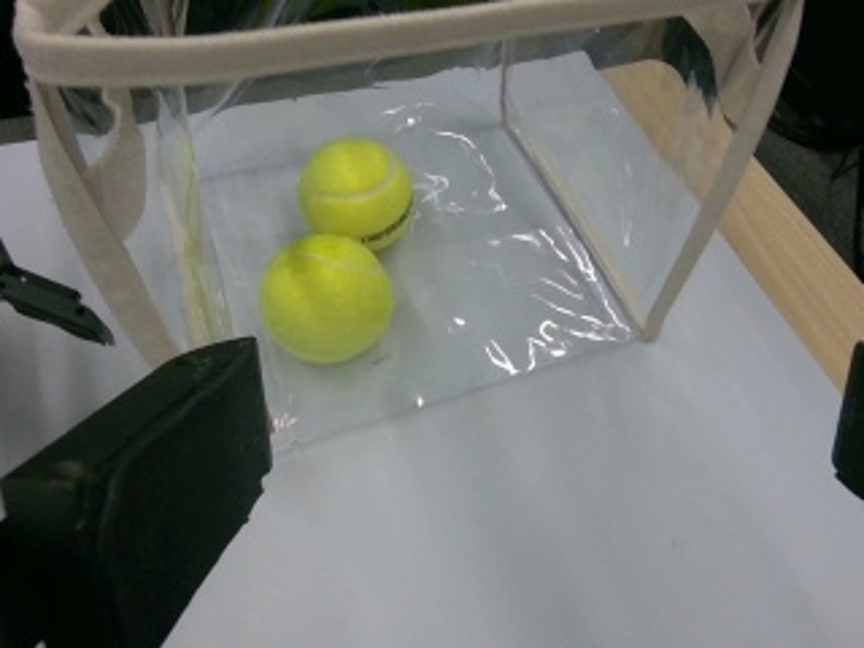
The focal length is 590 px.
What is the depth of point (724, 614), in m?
0.278
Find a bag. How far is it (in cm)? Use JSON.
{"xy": [568, 114], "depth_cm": 45.7}
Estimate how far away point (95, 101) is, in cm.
14.0
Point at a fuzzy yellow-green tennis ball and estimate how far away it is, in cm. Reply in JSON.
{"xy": [325, 284], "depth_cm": 28.3}
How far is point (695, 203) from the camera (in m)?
0.277
